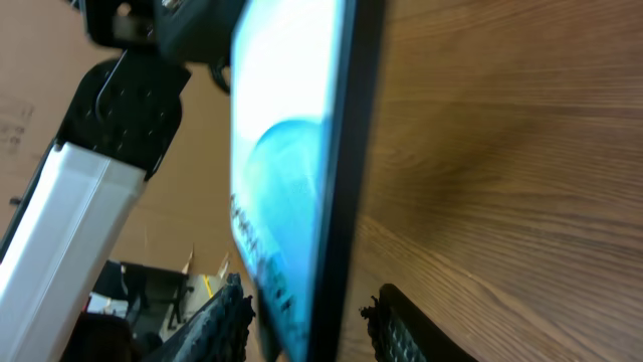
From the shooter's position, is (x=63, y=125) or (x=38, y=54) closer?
(x=63, y=125)

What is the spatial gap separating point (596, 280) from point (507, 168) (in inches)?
5.62

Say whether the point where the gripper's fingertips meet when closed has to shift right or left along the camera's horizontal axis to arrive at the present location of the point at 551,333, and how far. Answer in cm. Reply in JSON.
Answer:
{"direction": "right", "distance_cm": 21.9}

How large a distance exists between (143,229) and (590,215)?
0.917m

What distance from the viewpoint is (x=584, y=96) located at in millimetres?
346

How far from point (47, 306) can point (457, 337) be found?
0.387 metres

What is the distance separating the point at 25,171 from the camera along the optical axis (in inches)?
28.78

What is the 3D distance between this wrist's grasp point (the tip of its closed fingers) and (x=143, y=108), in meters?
0.169

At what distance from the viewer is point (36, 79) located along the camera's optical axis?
2.315ft

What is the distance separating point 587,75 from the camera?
1.145 ft

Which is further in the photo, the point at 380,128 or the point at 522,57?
the point at 380,128

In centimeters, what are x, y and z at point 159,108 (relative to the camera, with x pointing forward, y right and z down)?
(20.2, -9.9, -4.5)

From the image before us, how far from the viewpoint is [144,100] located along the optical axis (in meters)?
0.198

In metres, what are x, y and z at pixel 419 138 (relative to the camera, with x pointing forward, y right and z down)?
(0.513, 0.158, -0.065)

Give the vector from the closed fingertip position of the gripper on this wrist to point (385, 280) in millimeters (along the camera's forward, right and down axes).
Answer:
(382, 98, 112)

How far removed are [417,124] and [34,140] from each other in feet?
2.700

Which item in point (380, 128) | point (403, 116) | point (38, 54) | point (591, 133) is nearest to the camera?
point (591, 133)

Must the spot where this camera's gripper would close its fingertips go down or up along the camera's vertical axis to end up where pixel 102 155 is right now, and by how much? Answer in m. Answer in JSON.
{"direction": "up", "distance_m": 0.050}

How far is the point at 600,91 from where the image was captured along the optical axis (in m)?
0.335

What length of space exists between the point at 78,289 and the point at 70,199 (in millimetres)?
69

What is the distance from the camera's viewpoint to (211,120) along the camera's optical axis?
2.794ft

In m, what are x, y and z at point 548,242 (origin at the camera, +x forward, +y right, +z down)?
(0.329, 0.233, 0.064)

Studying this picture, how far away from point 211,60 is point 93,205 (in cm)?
14.8

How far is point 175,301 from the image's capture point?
3522mm

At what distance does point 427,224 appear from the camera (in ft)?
1.477

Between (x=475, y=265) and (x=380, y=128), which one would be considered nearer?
(x=475, y=265)

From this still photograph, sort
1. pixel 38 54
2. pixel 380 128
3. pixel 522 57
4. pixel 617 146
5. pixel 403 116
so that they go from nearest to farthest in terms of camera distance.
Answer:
pixel 617 146 → pixel 522 57 → pixel 403 116 → pixel 380 128 → pixel 38 54
